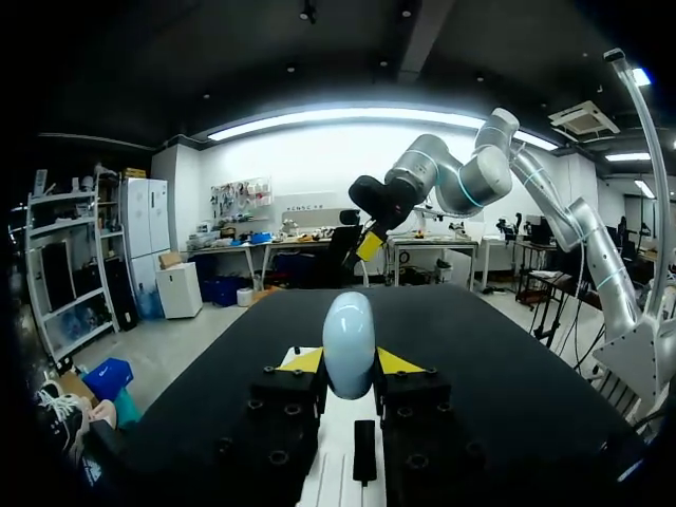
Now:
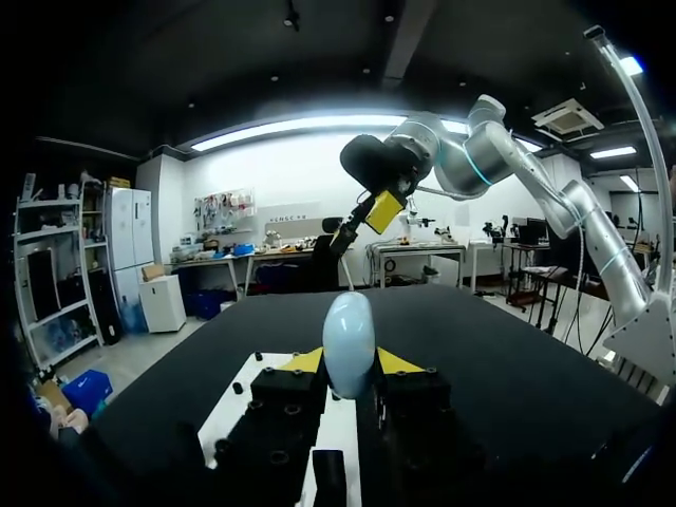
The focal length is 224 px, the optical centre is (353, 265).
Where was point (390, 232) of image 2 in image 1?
[405, 226]
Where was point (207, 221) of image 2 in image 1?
[224, 209]
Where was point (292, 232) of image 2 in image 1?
[308, 222]
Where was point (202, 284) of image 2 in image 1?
[218, 270]
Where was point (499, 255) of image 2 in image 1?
[510, 251]
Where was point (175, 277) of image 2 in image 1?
[192, 264]
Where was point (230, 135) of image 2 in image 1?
[247, 126]
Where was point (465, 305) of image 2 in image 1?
[467, 308]
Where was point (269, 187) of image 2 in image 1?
[287, 176]
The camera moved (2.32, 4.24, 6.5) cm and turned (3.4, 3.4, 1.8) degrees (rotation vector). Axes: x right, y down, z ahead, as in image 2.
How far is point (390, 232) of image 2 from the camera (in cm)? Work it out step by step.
Match in image 1: (405, 226)
Lens distortion: small
Corrected for the turn = (405, 226) rotated by (-3.4, -3.4, -1.8) degrees = (390, 239)
Parallax in y = 239 − 232 = 7 px, too small to triangulate
Depth ≈ 299.6 cm
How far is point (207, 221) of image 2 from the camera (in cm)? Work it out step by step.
Match in image 1: (224, 209)
Lens distortion: too large to triangulate
Depth ≈ 294.3 cm
